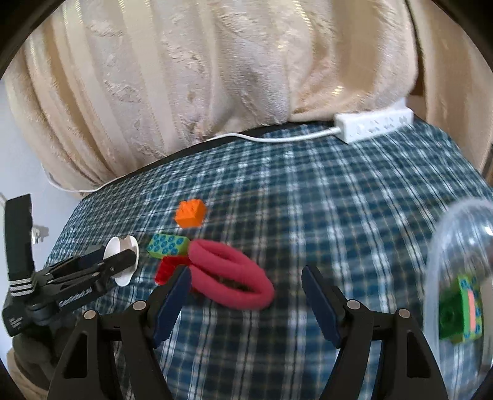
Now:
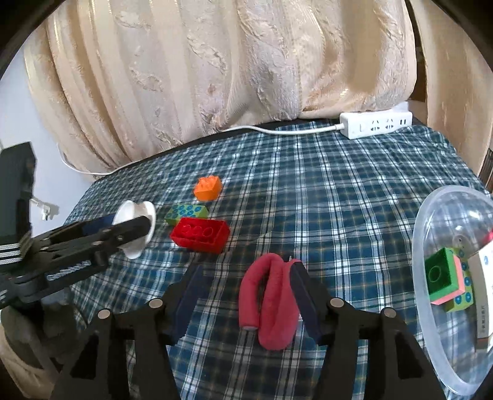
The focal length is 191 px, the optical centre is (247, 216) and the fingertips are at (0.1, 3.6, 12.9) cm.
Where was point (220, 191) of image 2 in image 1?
[204, 216]
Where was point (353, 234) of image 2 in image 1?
[357, 267]
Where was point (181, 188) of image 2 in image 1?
[164, 211]
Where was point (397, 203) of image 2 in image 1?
[406, 223]
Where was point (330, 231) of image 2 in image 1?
[330, 266]
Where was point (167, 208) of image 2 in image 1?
[150, 235]
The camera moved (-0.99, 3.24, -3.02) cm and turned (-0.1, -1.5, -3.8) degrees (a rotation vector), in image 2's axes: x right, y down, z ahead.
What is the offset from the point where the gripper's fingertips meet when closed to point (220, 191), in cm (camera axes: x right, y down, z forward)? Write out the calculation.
In image 1: (204, 216)
Lens distortion: small
Without the rotation = (204, 216) rotated by (0.1, 1.5, 3.8) degrees = (209, 213)
Shift in y = 213 - 191 = 22 px
Pixels from centre = 213 - 216 = -3 px
Depth = (focal length * move down - pixels from centre * move ahead) / shift = (191 * 3.24 - (-3) * (-3.02)) / 22 = (618.84 - 9.06) / 22 = 609.78 / 22 = 27.7 cm
Right of the camera = (x - centre x) * depth / focal length = (220 - 247) * 27.7 / 191 = -3.9 cm
Down from the camera = (y - centre y) * depth / focal length = (191 - 216) * 27.7 / 191 = -3.6 cm
Offset = (right, down, depth) - fingertips = (-3.9, -3.6, 27.7) - (0.1, 3.6, 12.9) = (-4.0, -7.2, 14.8) cm
Would the fingertips close on that exact spot? no
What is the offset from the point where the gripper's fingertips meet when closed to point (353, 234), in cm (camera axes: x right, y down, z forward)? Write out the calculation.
In image 1: (357, 267)
Lens distortion: too large to triangulate
Estimated depth ≈ 16.6 cm
Right of the camera ≈ 10.4 cm
Down from the camera ≈ 1.8 cm
Offset = (right, down, depth) - fingertips = (10.4, 1.8, 16.6) - (0.1, 3.6, 12.9) = (10.3, -1.8, 3.7) cm
Would the fingertips close on that exact spot? no
